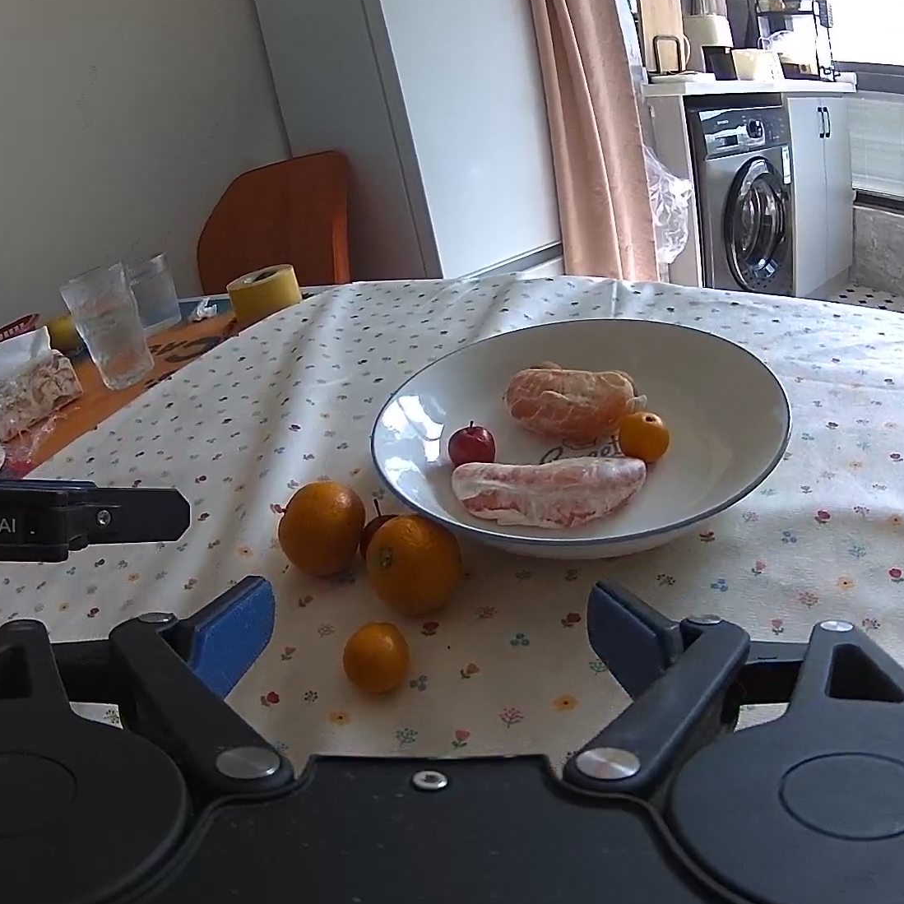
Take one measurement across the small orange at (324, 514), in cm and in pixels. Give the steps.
True span: about 4.2 cm
Opposite edges: (306, 572), (334, 483)
Span in pixels = sqrt((334 - 306)^2 + (572 - 483)^2) = 93 px
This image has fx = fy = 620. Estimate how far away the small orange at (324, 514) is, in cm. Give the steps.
Distance from the camera = focal length * true span / span in pixels = 620 * 4.2 / 93 = 28.0 cm
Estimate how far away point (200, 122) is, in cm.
126.2
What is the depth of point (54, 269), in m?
1.176
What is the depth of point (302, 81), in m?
1.195
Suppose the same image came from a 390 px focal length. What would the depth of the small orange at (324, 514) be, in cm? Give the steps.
Distance from the camera = focal length * true span / span in pixels = 390 * 4.2 / 93 = 17.6 cm
